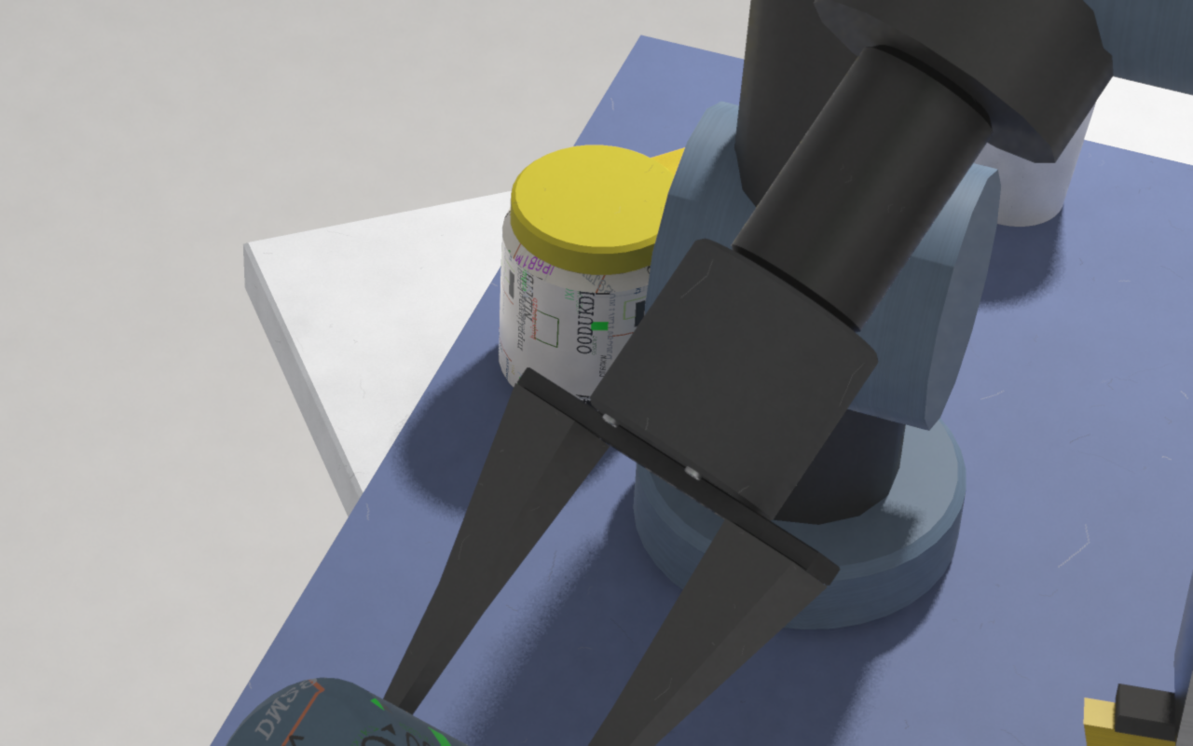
measured distance the surface at [1007, 463] to the jar @ [577, 262]: 0.21 metres
the surface at [730, 371] ↔ the surface at [937, 220] distance: 0.35 metres
the surface at [730, 371] z distance from camera: 0.82 metres
more remote of the surface at [149, 20] and the surface at [937, 220]: the surface at [149, 20]
the surface at [734, 53] ↔ the surface at [149, 20] distance: 0.57 metres
Euclidean the surface at [660, 229]–the surface at [620, 331]: 0.14 metres
far object the surface at [734, 53] vs the jar @ [577, 262]: the surface at [734, 53]
camera range to the surface at [660, 229]: 1.17 metres
